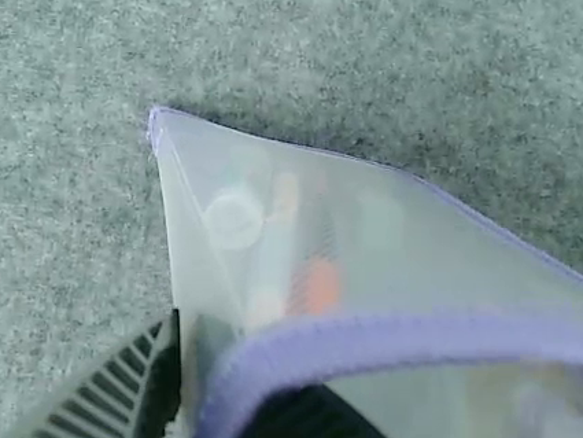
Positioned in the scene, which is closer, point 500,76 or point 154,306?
point 154,306

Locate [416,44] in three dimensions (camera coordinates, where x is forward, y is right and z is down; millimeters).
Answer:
(311, 60, -85)

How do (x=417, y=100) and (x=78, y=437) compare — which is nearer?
(x=78, y=437)

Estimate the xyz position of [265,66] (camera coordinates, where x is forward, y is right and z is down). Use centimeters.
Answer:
(29.5, -1.2, -7.2)

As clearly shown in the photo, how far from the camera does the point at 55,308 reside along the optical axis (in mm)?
270

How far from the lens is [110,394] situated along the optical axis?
10.2 centimetres

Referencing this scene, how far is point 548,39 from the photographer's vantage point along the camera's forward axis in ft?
1.062

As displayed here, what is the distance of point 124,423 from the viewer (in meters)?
0.095

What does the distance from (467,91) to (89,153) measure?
0.603ft

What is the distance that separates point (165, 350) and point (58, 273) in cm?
16.9

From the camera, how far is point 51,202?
0.892ft

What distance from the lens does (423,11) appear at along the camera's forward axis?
312 millimetres

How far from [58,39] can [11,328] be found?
0.133 metres

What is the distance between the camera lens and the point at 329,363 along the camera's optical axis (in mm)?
96

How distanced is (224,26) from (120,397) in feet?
0.742

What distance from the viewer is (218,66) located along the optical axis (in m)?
0.291

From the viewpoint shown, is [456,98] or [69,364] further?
[456,98]
